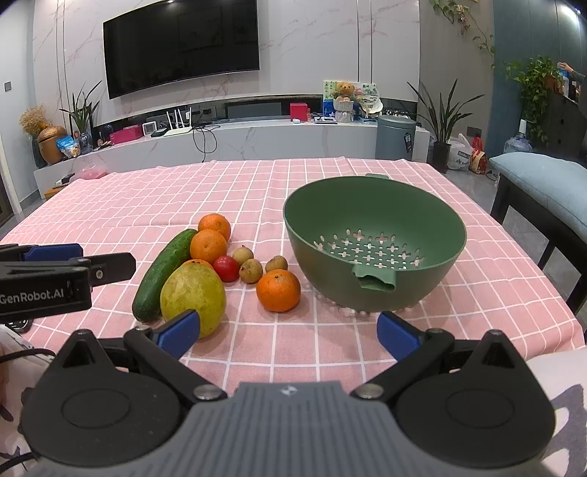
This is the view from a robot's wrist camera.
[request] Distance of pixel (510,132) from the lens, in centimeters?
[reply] 177.5 cm.
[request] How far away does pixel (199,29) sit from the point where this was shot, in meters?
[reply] 1.403 m.
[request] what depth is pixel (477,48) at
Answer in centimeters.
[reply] 141.3 cm.
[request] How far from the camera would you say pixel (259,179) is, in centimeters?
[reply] 57.6 cm.
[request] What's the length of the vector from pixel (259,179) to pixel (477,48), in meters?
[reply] 2.386 m.
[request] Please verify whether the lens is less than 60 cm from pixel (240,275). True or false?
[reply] True.
